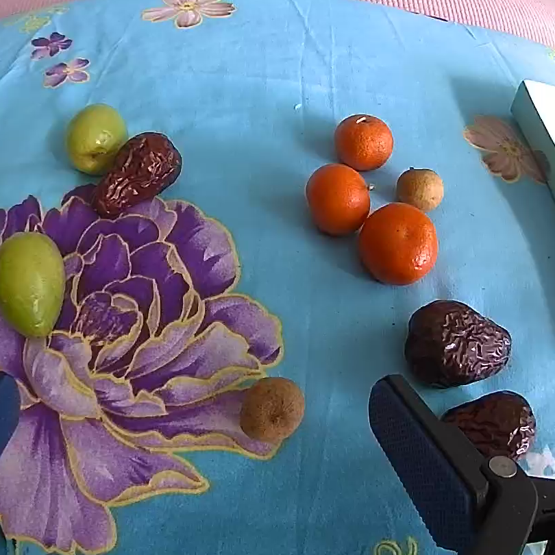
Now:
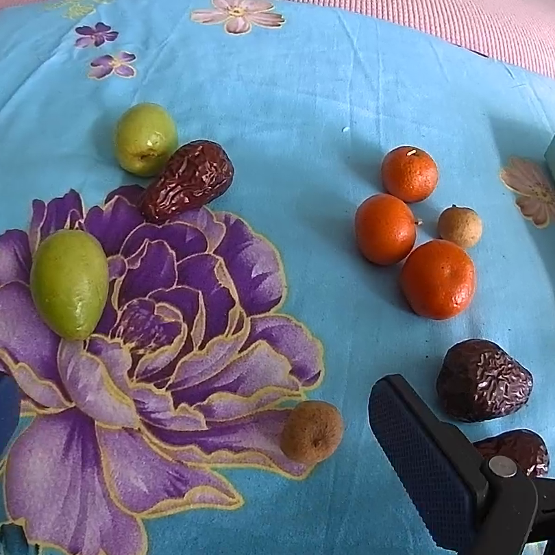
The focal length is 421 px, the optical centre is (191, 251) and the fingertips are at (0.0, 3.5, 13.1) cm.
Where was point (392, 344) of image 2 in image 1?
[354, 315]
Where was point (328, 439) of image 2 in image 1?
[287, 414]
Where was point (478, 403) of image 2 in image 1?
[448, 367]
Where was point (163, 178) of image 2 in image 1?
[111, 173]
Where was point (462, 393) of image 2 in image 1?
[429, 357]
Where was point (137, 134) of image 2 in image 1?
[85, 135]
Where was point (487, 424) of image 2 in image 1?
[463, 389]
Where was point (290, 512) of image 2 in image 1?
[258, 493]
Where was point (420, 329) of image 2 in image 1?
[384, 296]
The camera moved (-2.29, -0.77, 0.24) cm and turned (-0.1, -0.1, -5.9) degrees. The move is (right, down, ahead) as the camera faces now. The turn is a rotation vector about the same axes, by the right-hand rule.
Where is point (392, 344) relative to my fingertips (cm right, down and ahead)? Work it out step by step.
Same point in image 1: (354, 315)
Lens distortion: too large to triangulate
Depth by eye ≈ 17.9 cm
Right of the camera ≈ 9.5 cm
Down from the camera ≈ 4.4 cm
Offset = (right, down, depth) - fingertips = (9.5, 4.4, 17.9) - (0.0, 3.5, 13.1) = (9.5, 0.9, 4.8) cm
Would the fingertips close on that exact spot? no
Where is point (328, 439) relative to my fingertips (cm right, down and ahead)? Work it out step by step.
Same point in image 1: (287, 414)
Lens distortion: too large to triangulate
Depth by eye ≈ 14.3 cm
Right of the camera ≈ 5.2 cm
Down from the camera ≈ 7.1 cm
Offset = (right, down, depth) - fingertips = (5.2, 7.1, 14.3) - (0.0, 3.5, 13.1) = (5.2, 3.6, 1.2) cm
Would the fingertips close on that exact spot? no
